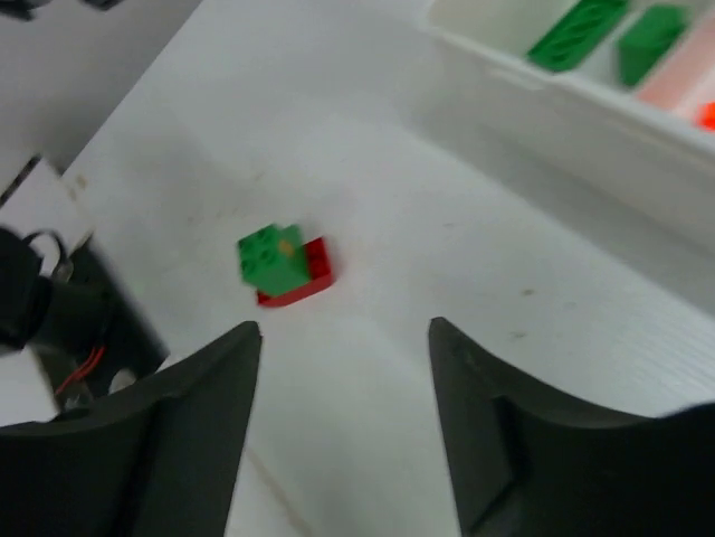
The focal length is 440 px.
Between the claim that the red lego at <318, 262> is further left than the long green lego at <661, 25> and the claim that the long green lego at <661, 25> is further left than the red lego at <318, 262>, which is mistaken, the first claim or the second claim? The second claim.
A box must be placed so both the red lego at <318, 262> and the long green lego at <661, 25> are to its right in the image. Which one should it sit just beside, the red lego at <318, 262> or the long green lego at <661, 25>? The red lego.
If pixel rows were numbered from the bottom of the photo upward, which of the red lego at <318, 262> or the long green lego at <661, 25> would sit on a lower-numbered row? The red lego.
